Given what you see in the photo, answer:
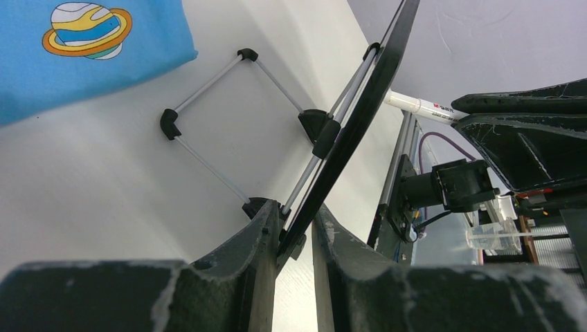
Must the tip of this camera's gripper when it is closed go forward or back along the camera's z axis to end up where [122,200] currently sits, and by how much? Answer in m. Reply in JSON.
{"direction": "forward", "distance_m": 0.051}

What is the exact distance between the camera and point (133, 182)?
0.683 feet

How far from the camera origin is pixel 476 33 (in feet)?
2.105

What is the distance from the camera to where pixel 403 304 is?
0.032m

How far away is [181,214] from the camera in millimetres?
229

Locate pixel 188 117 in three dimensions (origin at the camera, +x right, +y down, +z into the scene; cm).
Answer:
(-9.4, -4.2, 25.7)

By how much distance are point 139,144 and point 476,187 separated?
0.488 meters

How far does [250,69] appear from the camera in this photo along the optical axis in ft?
1.102

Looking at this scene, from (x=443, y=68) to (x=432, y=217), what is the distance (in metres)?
0.351

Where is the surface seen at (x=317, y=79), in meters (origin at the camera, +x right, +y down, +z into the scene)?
(0.029, -0.132, 0.448)

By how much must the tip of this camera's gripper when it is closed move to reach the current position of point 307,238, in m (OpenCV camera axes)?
(0.013, 0.062, 0.188)

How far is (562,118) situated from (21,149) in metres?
0.311

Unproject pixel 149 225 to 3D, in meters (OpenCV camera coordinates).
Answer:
(-0.105, 0.041, 0.209)

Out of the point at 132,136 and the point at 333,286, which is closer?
the point at 333,286

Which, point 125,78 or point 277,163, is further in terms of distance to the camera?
point 277,163

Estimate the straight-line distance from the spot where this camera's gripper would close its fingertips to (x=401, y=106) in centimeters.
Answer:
9.0

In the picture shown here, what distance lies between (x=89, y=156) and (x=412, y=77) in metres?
0.725

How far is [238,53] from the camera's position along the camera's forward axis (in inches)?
12.83

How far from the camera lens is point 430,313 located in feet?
0.101

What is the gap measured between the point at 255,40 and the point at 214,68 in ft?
0.287

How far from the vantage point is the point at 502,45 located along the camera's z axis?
2.091 ft

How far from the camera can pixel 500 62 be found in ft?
2.154

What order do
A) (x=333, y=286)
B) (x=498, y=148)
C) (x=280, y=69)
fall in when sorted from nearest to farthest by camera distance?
(x=333, y=286) → (x=498, y=148) → (x=280, y=69)

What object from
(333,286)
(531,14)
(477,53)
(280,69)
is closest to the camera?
(333,286)

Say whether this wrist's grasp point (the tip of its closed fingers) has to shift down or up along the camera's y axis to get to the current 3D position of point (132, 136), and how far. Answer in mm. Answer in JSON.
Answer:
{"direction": "up", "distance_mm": 41}

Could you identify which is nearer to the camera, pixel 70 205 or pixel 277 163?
pixel 70 205

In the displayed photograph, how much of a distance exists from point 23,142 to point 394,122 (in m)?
0.631
